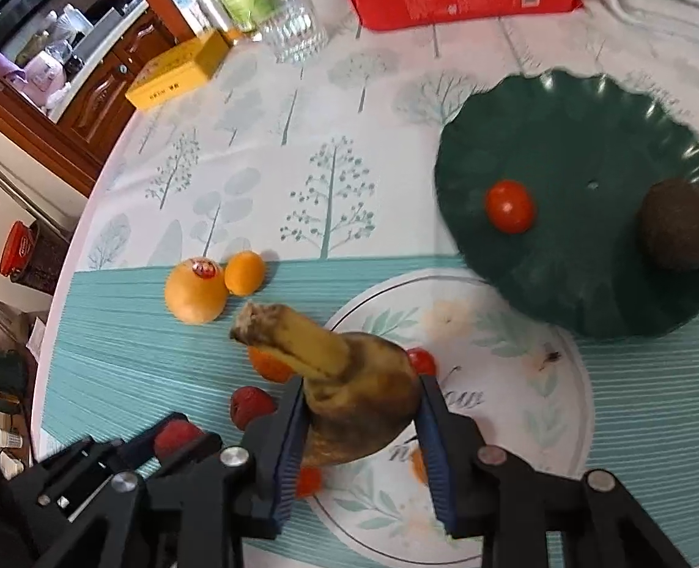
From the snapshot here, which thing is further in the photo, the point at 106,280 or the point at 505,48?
the point at 106,280

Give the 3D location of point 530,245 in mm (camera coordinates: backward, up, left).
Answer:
(-232, 27, -123)

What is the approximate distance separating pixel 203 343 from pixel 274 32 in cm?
39.9

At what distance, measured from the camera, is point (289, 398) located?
101 millimetres

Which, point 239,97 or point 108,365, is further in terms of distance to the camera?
point 239,97

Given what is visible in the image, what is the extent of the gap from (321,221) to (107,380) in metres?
0.284

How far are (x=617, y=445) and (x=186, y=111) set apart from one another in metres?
0.625

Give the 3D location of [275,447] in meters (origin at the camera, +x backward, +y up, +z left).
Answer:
(-0.082, -0.039, 0.018)

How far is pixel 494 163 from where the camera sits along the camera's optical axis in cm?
26.2

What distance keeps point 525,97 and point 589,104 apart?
2.38 inches

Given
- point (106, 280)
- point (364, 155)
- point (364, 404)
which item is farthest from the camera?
point (106, 280)

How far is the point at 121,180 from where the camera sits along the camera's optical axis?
1.554 ft

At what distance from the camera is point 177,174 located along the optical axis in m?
0.411

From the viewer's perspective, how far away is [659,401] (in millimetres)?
170

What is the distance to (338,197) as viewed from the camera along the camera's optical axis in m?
0.312

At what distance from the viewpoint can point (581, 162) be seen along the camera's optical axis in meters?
0.239

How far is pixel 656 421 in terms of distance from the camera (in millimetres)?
166
